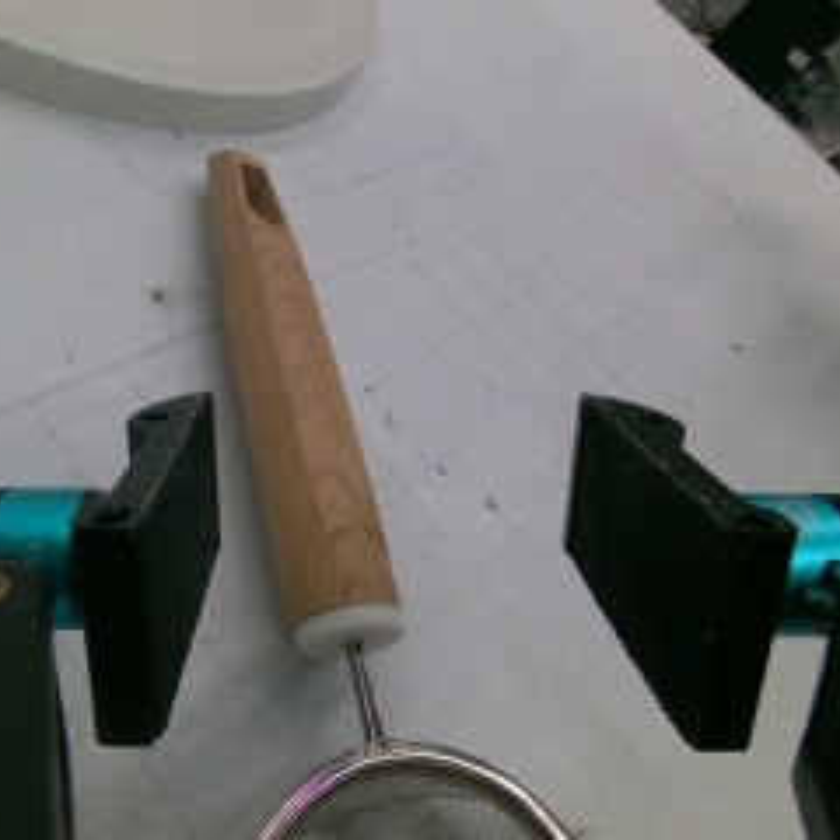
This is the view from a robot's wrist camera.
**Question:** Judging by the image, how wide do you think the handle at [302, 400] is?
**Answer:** About 2.0 cm.

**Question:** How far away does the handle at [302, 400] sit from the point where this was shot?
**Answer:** It's about 14.9 cm away.

